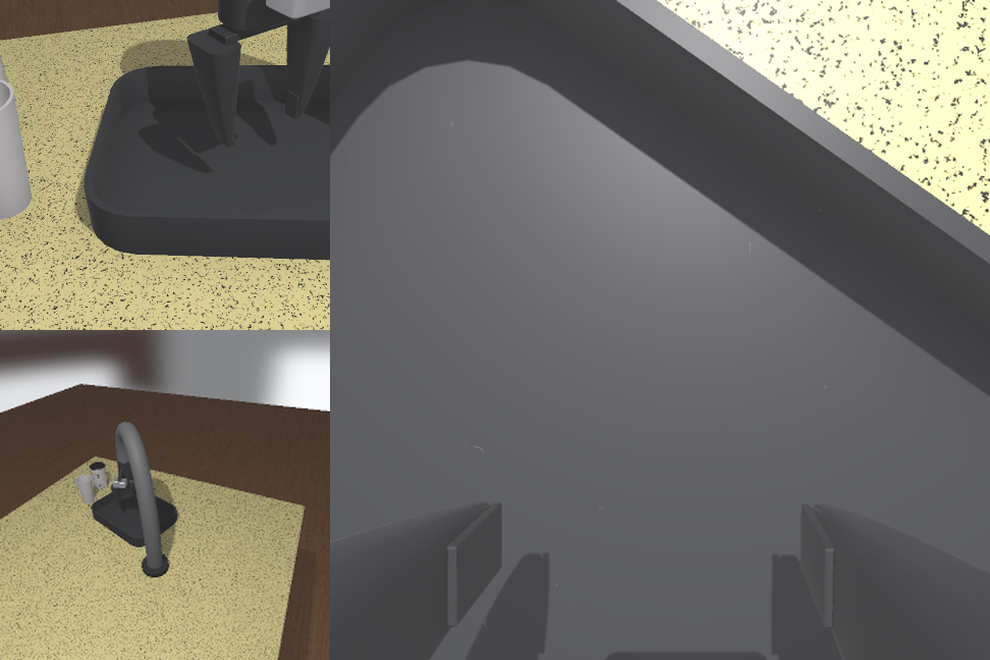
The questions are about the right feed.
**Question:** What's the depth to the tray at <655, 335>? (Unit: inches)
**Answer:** I'd say 7.2in.

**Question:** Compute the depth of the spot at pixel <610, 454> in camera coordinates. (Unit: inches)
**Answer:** It's about 7.2in away.

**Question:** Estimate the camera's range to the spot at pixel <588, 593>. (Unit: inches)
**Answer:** Around 7.2in.

